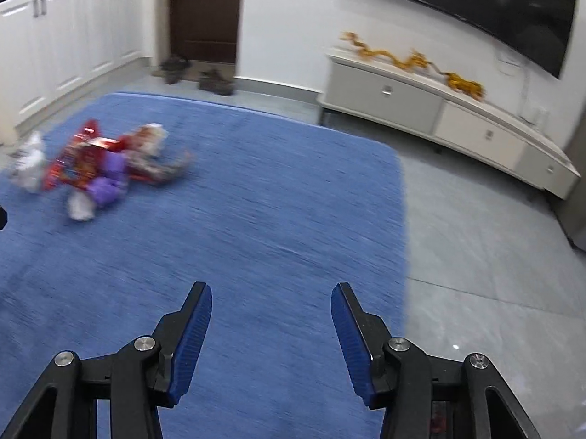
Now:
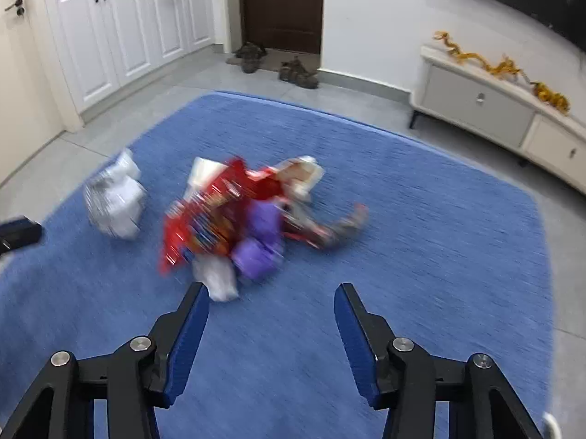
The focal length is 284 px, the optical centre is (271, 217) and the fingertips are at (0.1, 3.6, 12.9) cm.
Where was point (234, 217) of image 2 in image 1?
[93, 163]
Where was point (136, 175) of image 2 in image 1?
[42, 149]
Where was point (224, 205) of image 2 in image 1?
[82, 150]
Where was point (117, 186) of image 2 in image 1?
[28, 155]
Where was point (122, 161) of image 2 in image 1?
[33, 139]
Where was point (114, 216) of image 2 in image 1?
[22, 172]
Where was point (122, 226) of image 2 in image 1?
[28, 180]
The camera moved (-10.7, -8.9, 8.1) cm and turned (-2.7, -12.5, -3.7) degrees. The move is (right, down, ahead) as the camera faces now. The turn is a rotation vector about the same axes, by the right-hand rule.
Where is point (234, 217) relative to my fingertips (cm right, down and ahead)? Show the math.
Match in image 1: (93, 163)
Lens distortion: too large to triangulate
Depth ≈ 21.7 cm
Right of the camera = (x - centre x) × depth / focal length = (234 - 271) × 21.7 / 284 = -2.8 cm
Down from the camera = (y - centre y) × depth / focal length = (217 - 217) × 21.7 / 284 = 0.0 cm
From the fingertips = (right, down, depth) - fingertips = (-2.8, 0.0, 21.7) - (0.1, 3.6, 12.9) = (-2.9, -3.6, 8.8) cm
Is that point where the fingertips would close? no
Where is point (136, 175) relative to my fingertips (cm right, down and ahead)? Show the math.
Match in image 1: (42, 149)
Lens distortion: too large to triangulate
Depth ≈ 27.2 cm
Right of the camera ≈ -14.1 cm
Down from the camera ≈ -4.4 cm
From the fingertips = (right, down, depth) - fingertips = (-14.1, -4.4, 27.2) - (0.1, 3.6, 12.9) = (-14.2, -8.0, 14.3) cm
Is that point where the fingertips would close? no
